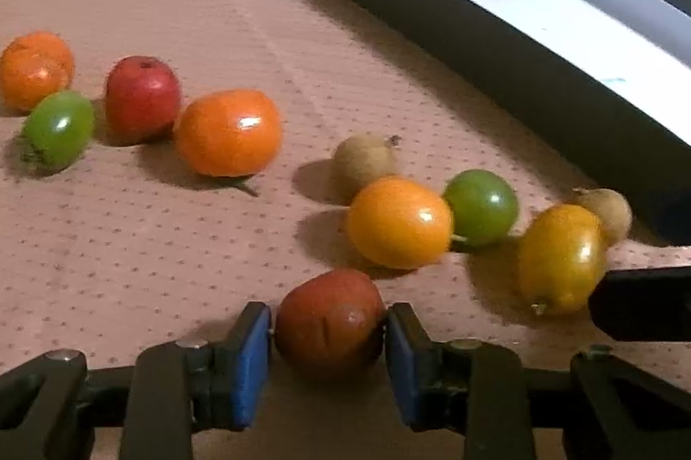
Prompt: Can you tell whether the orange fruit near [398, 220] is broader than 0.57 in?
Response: yes

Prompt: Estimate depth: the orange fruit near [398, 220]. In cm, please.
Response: approximately 18.3 cm

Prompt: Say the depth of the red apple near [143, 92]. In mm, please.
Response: approximately 225 mm

